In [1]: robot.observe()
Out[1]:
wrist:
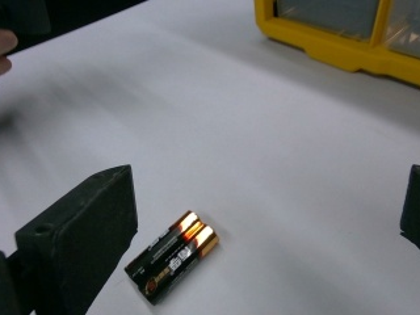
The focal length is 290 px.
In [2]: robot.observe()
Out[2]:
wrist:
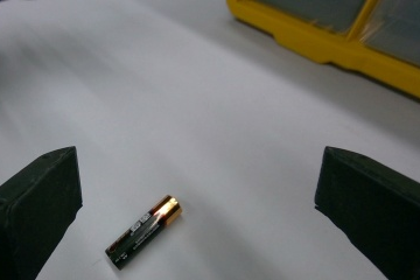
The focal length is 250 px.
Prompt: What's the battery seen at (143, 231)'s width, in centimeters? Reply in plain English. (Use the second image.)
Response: I'd put it at 1.1 centimetres.

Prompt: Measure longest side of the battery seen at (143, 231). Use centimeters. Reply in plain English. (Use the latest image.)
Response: Maybe 4.8 centimetres.

